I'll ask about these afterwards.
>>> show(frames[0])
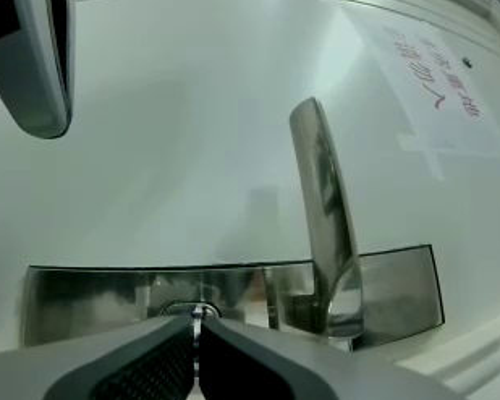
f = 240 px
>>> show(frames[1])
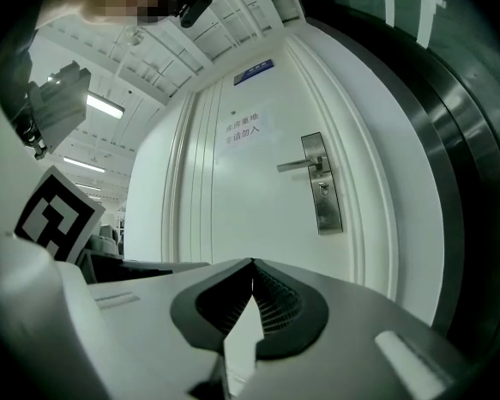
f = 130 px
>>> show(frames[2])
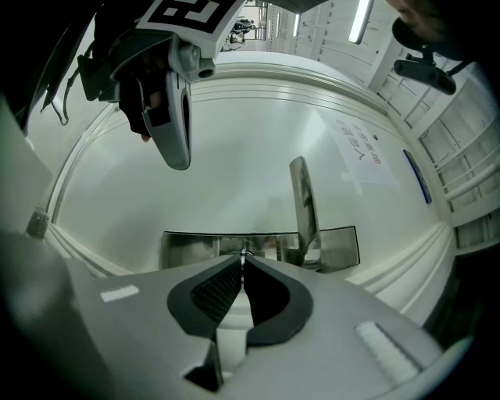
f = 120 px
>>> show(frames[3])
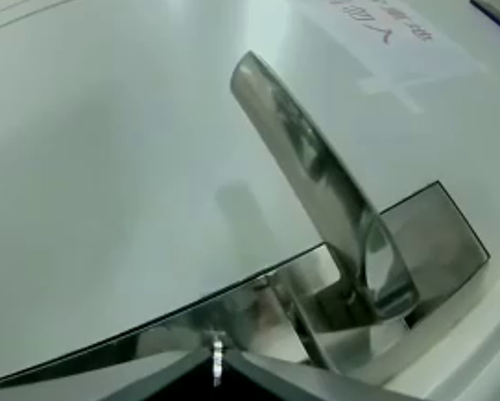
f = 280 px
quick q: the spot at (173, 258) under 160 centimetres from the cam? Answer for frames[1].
Yes.
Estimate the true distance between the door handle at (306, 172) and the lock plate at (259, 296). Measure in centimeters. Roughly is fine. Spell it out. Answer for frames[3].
Seven centimetres.
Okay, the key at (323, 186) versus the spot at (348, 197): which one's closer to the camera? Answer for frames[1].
The spot at (348, 197).
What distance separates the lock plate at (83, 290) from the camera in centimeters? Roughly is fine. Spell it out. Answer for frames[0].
Fourteen centimetres.
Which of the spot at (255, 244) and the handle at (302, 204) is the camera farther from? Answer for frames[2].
The spot at (255, 244).
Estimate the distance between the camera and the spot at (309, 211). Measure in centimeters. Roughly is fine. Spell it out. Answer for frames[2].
Twelve centimetres.
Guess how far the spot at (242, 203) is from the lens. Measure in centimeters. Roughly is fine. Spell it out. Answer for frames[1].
Fifty-one centimetres.
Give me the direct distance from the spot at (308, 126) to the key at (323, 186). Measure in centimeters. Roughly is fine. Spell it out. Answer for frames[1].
Twenty-four centimetres.
